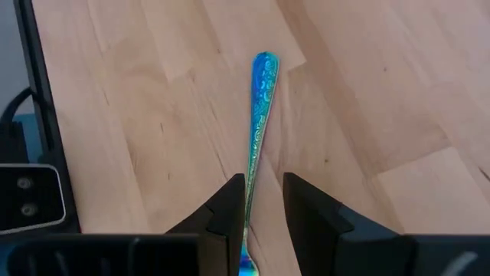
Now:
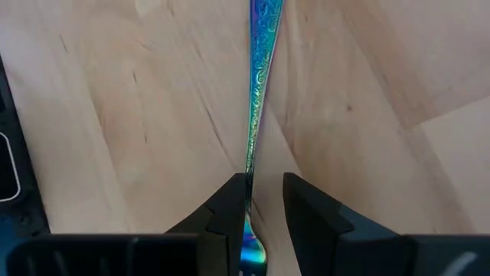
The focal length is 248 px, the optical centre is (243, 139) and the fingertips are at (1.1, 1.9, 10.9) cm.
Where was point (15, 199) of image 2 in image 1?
[62, 223]
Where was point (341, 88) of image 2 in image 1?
[320, 145]
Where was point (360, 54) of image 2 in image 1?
[335, 123]
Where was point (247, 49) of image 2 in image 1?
[249, 111]
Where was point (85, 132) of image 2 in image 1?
[119, 169]
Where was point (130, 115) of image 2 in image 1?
[157, 157]
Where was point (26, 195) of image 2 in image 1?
[69, 219]
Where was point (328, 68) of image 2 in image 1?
[311, 130]
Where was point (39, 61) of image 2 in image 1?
[84, 109]
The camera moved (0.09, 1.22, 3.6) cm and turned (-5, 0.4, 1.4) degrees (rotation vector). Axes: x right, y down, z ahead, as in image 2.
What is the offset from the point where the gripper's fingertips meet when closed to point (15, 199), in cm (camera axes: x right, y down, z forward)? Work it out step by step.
Match in image 1: (62, 223)
Lens distortion: small
Without the rotation = (62, 223) rotated by (5, -0.4, -1.4) degrees = (66, 204)
Parallax in x = 66 - 15 = 51 px
Pixels from centre = 66 - 243 = -177 px
Depth = (focal length * move right - pixels from centre * move ahead) / parallax = (248 * 0.09 - (-177) * 3.6) / 51 = (22.32 - (-637.2)) / 51 = 659.52 / 51 = 12.9 cm
Right of the camera ≈ -12.0 cm
Down from the camera ≈ 3.2 cm
From the fingertips = (right, down, depth) - fingertips = (-12.0, 3.2, 12.9) - (1.1, 1.9, 10.9) = (-13.1, 1.3, 2.0) cm
Between the fingers? no
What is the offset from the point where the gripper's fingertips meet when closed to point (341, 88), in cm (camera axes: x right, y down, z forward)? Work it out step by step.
Match in image 1: (320, 145)
Lens distortion: small
Without the rotation = (320, 145) rotated by (5, -0.4, -1.4) degrees = (318, 121)
Parallax in y = 121 - 88 = 33 px
Pixels from centre = 121 - 139 = -18 px
Depth = (focal length * move down - pixels from centre * move ahead) / parallax = (248 * 1.22 - (-18) * 3.6) / 33 = (302.56 - (-64.8)) / 33 = 367.36 / 33 = 11.1 cm
Right of the camera = (x - centre x) * depth / focal length = (341 - 243) * 11.1 / 248 = 4.4 cm
Down from the camera = (y - centre y) * depth / focal length = (88 - 139) * 11.1 / 248 = -2.3 cm
From the fingertips = (right, down, depth) - fingertips = (4.4, -2.3, 11.1) - (1.1, 1.9, 10.9) = (3.3, -4.2, 0.2) cm
Between the fingers? no
